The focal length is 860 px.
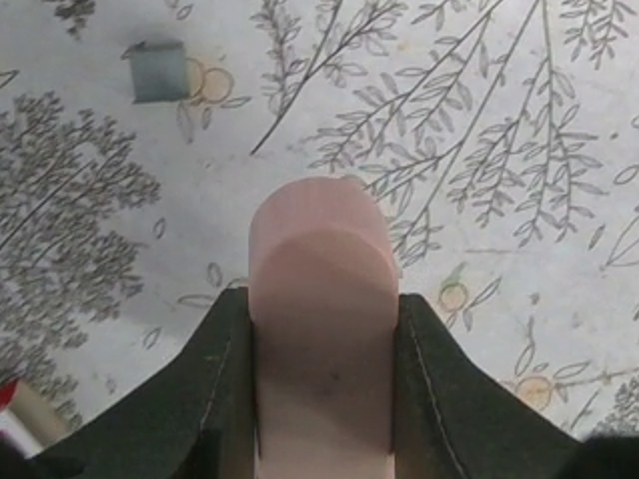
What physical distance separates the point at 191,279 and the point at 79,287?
0.03 m

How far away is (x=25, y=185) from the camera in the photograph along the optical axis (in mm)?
221

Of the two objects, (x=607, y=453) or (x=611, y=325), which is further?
(x=611, y=325)

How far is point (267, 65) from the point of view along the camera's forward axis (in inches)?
8.30

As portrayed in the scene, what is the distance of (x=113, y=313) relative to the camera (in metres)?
0.24

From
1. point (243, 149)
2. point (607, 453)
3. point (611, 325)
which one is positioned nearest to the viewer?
point (607, 453)

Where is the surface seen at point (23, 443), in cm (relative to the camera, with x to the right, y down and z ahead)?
(-7.8, 5.3, 23.2)

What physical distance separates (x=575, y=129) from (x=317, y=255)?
0.406 ft

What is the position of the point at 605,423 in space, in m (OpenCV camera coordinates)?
(0.087, 0.055, 0.260)

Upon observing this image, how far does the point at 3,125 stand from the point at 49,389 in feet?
0.25

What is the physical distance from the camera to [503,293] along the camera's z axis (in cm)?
24.0

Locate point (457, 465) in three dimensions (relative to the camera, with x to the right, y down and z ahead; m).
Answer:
(0.012, 0.020, 0.076)

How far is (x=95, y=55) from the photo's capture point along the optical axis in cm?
20.8

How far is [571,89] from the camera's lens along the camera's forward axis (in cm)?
21.6

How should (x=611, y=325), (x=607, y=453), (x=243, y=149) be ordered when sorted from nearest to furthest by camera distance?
(x=607, y=453)
(x=243, y=149)
(x=611, y=325)

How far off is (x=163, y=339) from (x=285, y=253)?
0.13 m

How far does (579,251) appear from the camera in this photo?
9.29 inches

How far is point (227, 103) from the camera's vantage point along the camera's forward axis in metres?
0.21

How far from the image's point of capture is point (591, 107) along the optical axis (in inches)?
8.61

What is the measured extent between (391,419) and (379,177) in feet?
0.33

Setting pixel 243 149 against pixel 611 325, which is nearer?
pixel 243 149

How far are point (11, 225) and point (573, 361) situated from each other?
161 mm

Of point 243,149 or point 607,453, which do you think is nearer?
point 607,453
